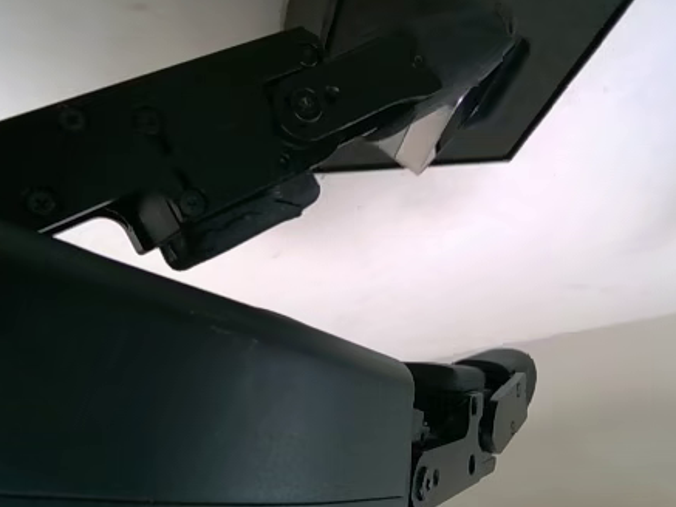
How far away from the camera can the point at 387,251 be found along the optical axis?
1.309ft

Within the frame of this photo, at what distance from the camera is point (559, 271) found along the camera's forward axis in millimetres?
525

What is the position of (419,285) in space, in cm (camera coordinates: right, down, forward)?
(6.4, 2.4, 47.8)

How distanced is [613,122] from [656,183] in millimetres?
110

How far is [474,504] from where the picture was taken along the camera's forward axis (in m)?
1.00

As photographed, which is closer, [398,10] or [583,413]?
[398,10]

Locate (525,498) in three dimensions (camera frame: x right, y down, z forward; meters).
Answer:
(0.307, 0.401, 1.008)

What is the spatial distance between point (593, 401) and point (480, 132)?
101.1 cm

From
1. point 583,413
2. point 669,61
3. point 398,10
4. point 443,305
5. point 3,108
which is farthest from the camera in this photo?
point 583,413

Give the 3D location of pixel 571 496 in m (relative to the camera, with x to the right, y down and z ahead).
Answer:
(0.387, 0.403, 1.013)

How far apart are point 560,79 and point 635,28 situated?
73mm

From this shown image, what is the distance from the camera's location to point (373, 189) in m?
0.31

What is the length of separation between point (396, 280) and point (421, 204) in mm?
125

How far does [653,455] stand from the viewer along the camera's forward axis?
3.446ft

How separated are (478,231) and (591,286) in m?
0.26

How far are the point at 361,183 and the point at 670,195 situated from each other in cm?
24.1

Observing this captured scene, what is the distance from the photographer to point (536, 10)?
15.4 cm

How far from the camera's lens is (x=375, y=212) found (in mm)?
341

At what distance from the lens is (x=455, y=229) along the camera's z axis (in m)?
0.39

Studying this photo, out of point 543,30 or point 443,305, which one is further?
point 443,305

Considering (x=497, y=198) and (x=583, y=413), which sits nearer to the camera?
(x=497, y=198)

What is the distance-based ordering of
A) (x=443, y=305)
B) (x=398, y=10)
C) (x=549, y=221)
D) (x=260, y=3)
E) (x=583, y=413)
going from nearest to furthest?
(x=398, y=10)
(x=260, y=3)
(x=549, y=221)
(x=443, y=305)
(x=583, y=413)

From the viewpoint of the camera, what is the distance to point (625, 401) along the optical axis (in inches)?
42.64
